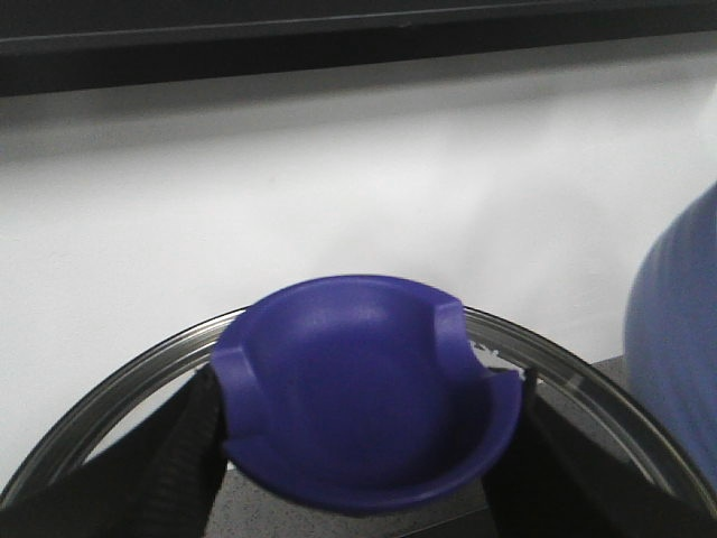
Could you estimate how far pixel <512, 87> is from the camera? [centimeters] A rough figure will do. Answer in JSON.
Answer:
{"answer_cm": 38}
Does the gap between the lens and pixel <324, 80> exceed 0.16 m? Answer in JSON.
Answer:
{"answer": true}
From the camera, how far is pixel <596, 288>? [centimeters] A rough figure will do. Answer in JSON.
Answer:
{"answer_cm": 49}
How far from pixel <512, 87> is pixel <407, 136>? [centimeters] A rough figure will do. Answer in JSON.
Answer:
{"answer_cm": 8}
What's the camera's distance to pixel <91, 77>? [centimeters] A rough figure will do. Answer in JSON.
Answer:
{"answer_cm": 23}
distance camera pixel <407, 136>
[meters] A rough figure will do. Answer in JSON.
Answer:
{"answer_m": 0.36}
